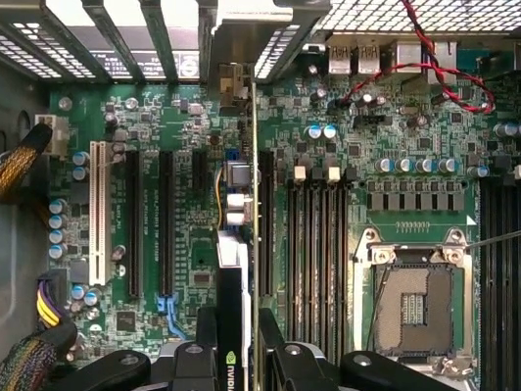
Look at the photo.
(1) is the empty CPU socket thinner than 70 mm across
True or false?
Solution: True.
